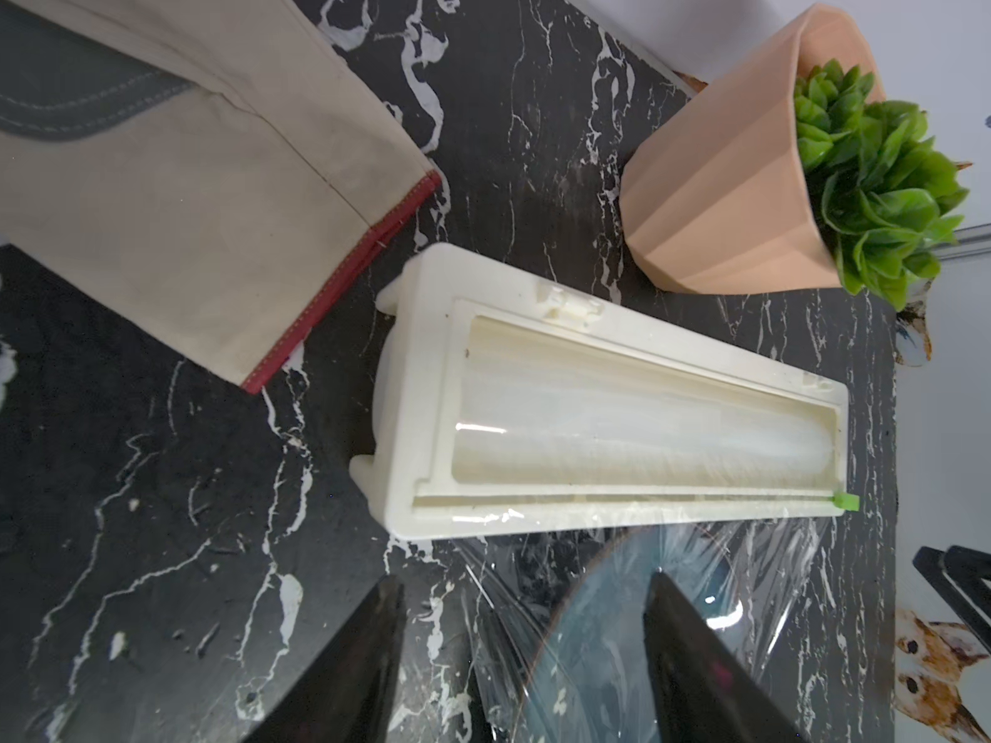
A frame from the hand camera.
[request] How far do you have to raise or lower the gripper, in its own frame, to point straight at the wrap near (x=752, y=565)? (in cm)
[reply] Down by 23.5 cm.
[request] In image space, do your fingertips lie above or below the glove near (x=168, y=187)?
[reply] Below.
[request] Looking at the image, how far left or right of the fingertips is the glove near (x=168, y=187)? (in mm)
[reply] Left by 133 mm.
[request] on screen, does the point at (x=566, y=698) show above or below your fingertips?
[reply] Below.
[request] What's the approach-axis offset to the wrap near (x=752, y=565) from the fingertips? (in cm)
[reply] 19.5 cm.
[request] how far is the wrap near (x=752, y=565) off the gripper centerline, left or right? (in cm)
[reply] Right by 20.1 cm.
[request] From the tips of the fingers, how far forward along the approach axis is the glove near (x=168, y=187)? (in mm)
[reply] 103 mm.
